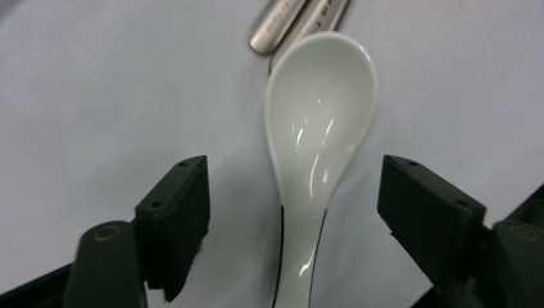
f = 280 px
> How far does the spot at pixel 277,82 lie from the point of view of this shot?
10.5 centimetres or so.
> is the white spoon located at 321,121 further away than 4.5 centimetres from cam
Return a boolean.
True
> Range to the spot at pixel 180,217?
About 7.0 centimetres from the camera.
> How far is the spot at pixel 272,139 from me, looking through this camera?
Its depth is about 11.1 centimetres.
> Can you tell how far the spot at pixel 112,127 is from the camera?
That's 11.7 centimetres.
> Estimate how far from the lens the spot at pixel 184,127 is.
The spot at pixel 184,127 sits about 11.8 centimetres away.
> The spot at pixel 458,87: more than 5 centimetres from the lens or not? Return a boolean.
True
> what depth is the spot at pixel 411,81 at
Approximately 12.2 centimetres.
